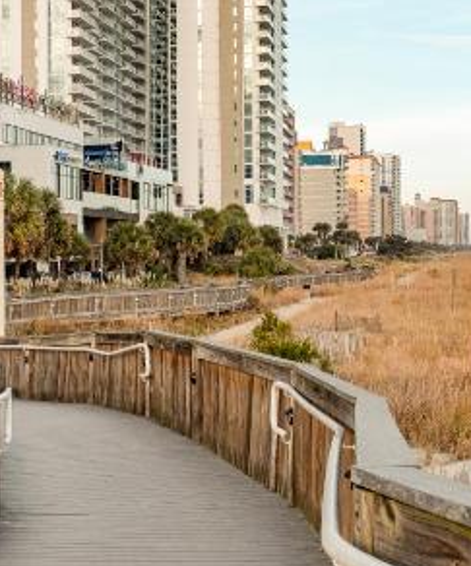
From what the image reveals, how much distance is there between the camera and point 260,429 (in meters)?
11.4

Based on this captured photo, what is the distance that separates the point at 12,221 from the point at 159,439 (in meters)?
54.8

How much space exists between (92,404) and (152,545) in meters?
9.98

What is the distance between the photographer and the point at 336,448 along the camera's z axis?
20.0 ft

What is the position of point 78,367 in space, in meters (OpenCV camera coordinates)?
(-2.64, 1.42, 18.86)

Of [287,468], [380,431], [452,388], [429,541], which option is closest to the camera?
[429,541]

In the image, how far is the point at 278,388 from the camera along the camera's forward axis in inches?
396

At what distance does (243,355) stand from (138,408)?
18.0 feet

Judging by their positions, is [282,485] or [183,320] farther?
[183,320]

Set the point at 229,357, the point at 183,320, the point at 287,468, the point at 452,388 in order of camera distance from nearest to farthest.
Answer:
the point at 287,468, the point at 229,357, the point at 452,388, the point at 183,320

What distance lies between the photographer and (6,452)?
13.2 m

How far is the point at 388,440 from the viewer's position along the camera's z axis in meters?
4.60

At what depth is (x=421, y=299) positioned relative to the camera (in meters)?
47.2

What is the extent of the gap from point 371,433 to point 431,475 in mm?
1323

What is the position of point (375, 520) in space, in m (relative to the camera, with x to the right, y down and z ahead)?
(0.43, 0.73, 3.57)

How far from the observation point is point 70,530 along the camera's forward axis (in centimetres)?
915

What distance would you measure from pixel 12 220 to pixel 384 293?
2447 centimetres

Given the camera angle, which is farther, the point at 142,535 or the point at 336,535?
the point at 142,535

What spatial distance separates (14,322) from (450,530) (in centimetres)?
3349

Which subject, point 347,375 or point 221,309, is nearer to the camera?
point 347,375

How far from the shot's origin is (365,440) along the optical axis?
4528 mm

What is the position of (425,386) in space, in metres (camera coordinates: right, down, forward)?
(2.73, 1.49, 16.67)

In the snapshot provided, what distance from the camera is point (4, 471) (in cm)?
1198
